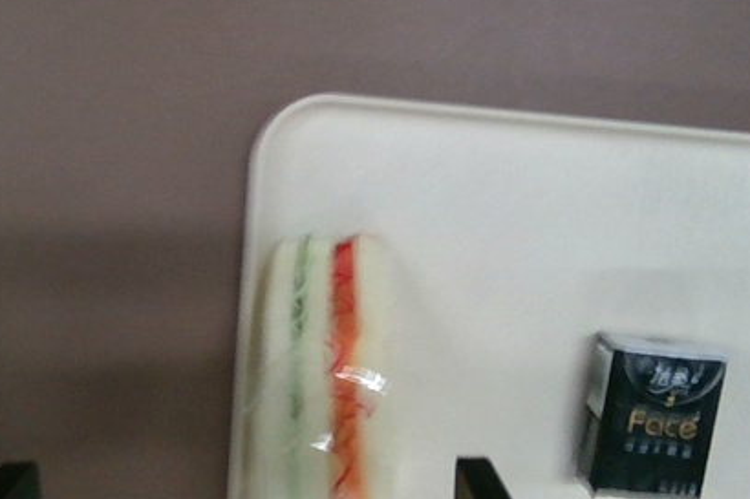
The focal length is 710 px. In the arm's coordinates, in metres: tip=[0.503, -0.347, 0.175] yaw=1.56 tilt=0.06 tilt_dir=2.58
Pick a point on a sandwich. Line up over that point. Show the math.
Sandwich: at (322, 423)
Going straight down, the gripper lands at: (302, 311)
Offset right in the image ≈ 0.008 m
Offset up in the image ≈ -0.035 m
Image right, in the arm's axes = (cos(yaw), sin(yaw)) = (cos(1.56), sin(1.56)) = (0.011, 1.000)
Image up, in the arm's axes = (-sin(yaw), cos(yaw)) = (-1.000, 0.011)
Move = offset right * image right + offset up * image up = 0.008 * (0.011, 1.000) + (-0.035) * (-1.000, 0.011) = (0.035, 0.008) m
Target = tip + move = (0.503, -0.347) + (0.035, 0.008) = (0.538, -0.339) m
Length of the move = sqrt(0.035^2 + 0.008^2) = 0.036 m
Lined up before the move (within 0.02 m)? 0.036 >= 0.02, so no
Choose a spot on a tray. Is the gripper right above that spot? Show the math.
Tray: at (522, 205)
Going straight down, the gripper lands at: (302, 311)
Offset right in the image ≈ 0.104 m
Offset up in the image ≈ 0.043 m
Image right, in the arm's axes = (cos(yaw), sin(yaw)) = (cos(1.56), sin(1.56)) = (0.011, 1.000)
Image up, in the arm's axes = (-sin(yaw), cos(yaw)) = (-1.000, 0.011)
Move = offset right * image right + offset up * image up = 0.104 * (0.011, 1.000) + 0.043 * (-1.000, 0.011) = (-0.042, 0.104) m
Target = tip + move = (0.503, -0.347) + (-0.042, 0.104) = (0.461, -0.243) m
Length of the move = sqrt((-0.042)^2 + 0.104^2) = 0.112 m
Lined up (within 0.02 m)? 0.112 >= 0.02, so no
